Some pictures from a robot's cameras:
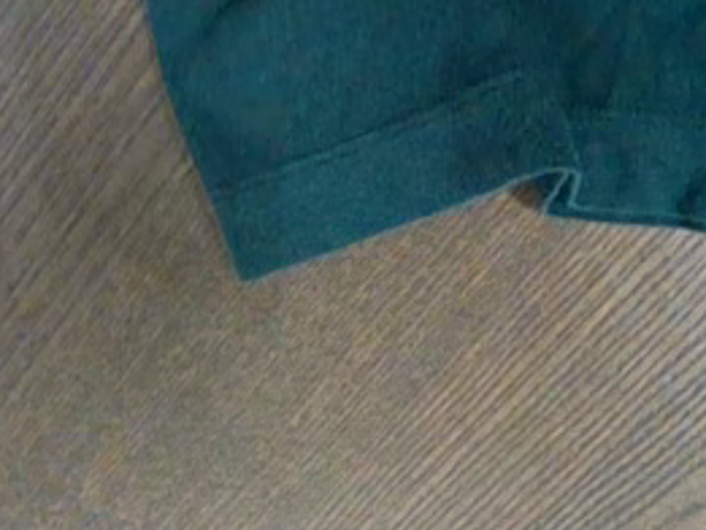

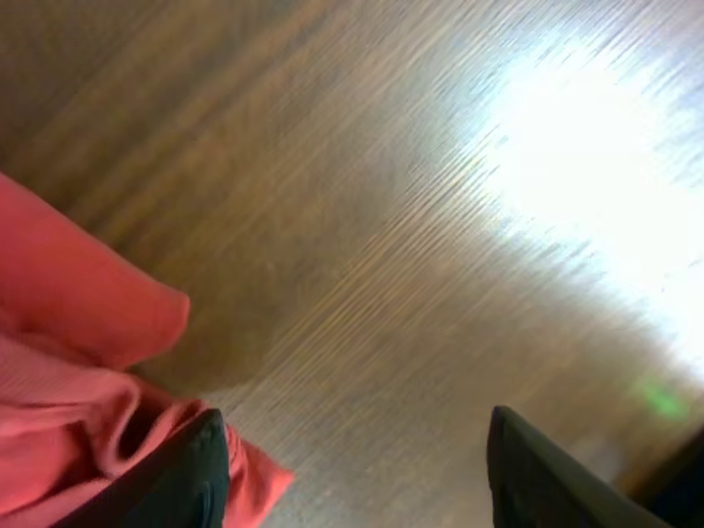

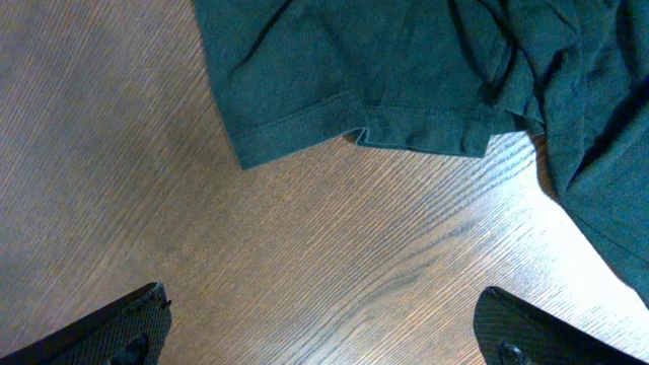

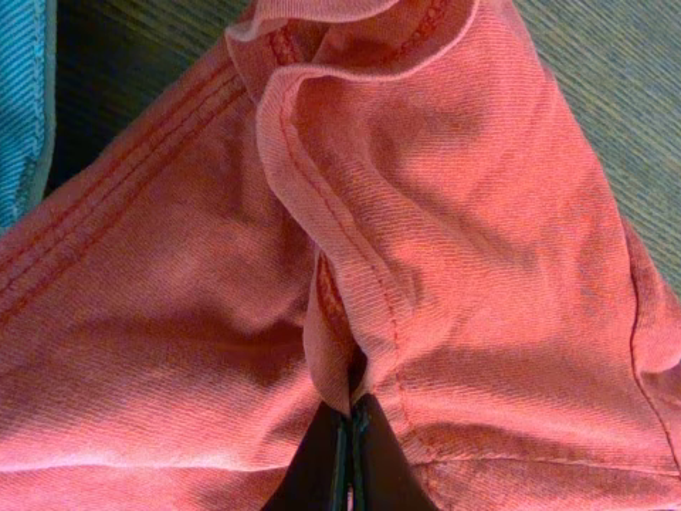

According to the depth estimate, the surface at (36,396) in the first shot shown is 10 inches from the camera.
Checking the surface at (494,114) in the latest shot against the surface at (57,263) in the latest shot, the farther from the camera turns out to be the surface at (494,114) in the latest shot.
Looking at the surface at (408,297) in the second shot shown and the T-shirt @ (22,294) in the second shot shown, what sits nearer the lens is the T-shirt @ (22,294) in the second shot shown.
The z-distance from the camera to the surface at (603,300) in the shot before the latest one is 9 inches.
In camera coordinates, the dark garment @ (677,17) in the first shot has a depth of 8 inches.
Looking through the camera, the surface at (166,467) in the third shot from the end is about 3 inches away.
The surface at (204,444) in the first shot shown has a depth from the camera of 10 inches.
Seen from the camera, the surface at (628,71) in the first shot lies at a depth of 8 inches.
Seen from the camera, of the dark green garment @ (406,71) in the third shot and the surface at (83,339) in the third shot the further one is the dark green garment @ (406,71) in the third shot.
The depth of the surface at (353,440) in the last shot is 3 inches.
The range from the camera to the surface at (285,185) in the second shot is 6 inches.
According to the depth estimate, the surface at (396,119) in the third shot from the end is 6 inches from the camera.
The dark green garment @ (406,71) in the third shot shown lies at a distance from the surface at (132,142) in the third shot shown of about 8 inches.
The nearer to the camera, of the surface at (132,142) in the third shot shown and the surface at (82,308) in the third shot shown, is the surface at (132,142) in the third shot shown.
